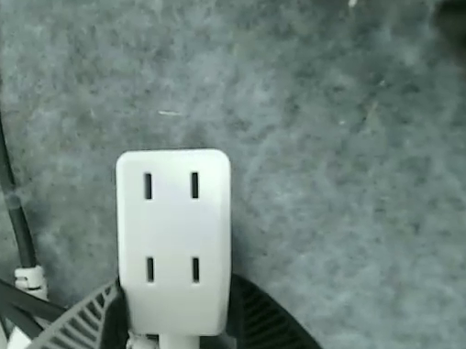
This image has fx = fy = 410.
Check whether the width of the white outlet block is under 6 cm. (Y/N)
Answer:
Y.
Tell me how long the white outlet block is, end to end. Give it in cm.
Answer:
About 4.9 cm.
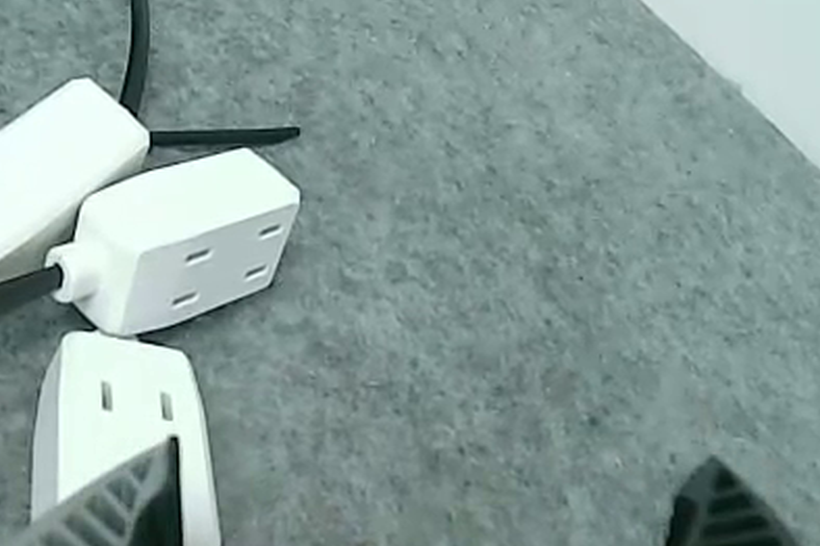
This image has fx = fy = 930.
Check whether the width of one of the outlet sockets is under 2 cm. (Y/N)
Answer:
N.
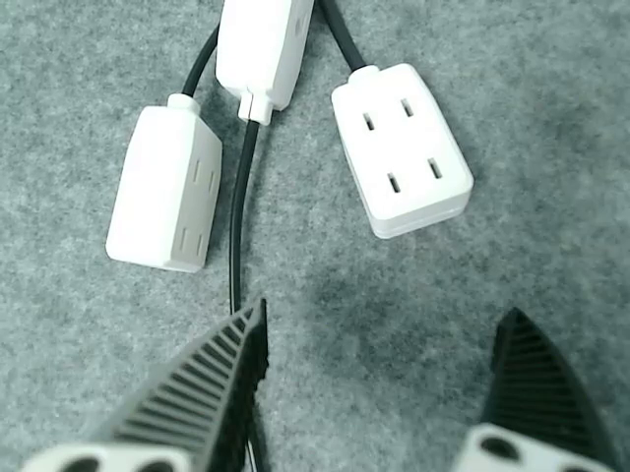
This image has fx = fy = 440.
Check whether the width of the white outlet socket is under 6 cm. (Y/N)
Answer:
Y.
